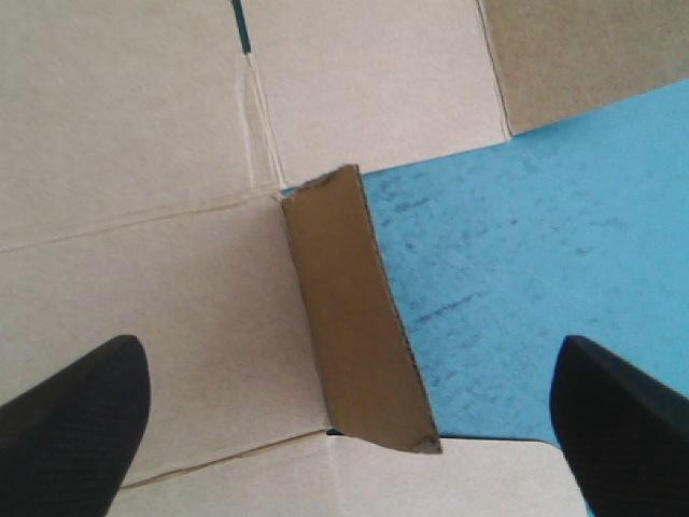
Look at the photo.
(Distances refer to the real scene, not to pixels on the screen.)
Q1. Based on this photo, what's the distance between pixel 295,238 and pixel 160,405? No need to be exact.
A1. About 0.08m.

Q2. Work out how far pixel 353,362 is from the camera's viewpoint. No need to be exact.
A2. About 0.18m.

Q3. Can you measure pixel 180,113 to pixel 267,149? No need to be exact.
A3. About 0.04m.

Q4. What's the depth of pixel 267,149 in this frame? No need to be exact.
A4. About 0.23m.

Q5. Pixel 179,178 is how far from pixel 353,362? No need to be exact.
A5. About 0.10m.

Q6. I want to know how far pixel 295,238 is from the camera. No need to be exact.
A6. About 0.22m.

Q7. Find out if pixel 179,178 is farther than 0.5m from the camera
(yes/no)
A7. No.

